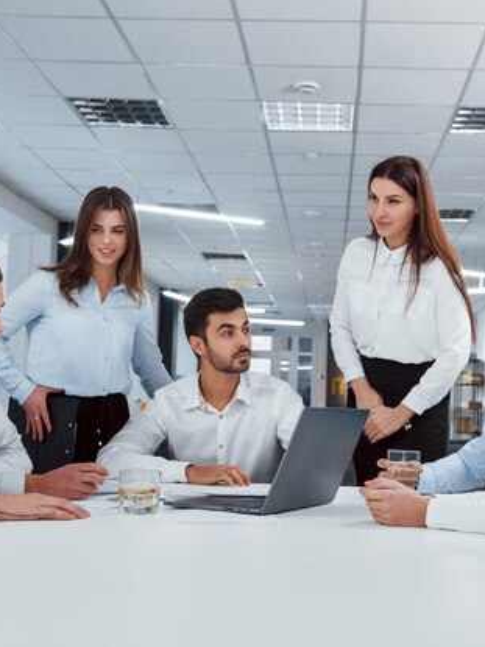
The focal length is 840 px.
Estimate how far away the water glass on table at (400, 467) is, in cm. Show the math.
Endpoints: (406, 449), (407, 485)
Actual span ≈ 8.5 cm
Span in pixels = √((407 - 406)² + (485 - 449)²) = 36 px
Depth = focal length × actual span / span in pixels = 840 × 8.5 / 36 = 198.3 cm
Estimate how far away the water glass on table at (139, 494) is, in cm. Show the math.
Endpoints: (138, 468), (138, 514)
Actual span ≈ 8.9 cm
Span in pixels = 514 - 468 = 46 px
Depth = focal length × actual span / span in pixels = 840 × 8.9 / 46 = 162.5 cm
